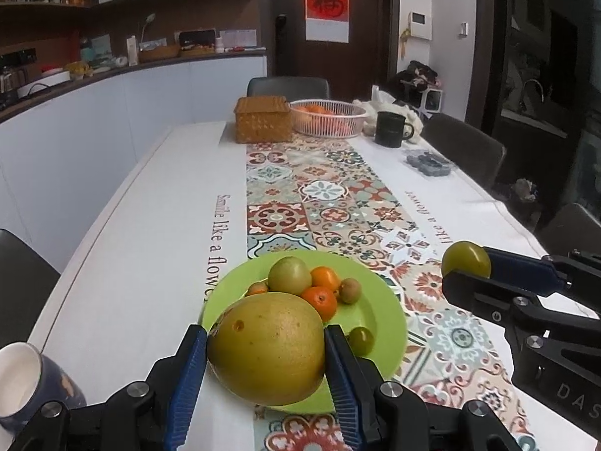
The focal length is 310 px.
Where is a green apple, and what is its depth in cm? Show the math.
Position in the image: (290, 274)
Endpoints: (269, 271), (311, 278)
Size in pixels = √((311 − 269)² + (278 − 271)²) = 43 px
True size ≈ 4.7 cm
Distance from the camera = focal length × true size ÷ size in pixels = 310 × 4.7 ÷ 43 = 33.9 cm
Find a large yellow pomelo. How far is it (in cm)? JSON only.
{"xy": [268, 348], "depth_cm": 10.2}
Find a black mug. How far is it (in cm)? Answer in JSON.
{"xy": [391, 129], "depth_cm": 77.6}
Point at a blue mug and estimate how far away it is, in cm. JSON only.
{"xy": [20, 386], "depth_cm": 18.8}
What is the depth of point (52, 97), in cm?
89.5
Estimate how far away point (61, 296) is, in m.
0.371
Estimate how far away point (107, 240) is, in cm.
47.6
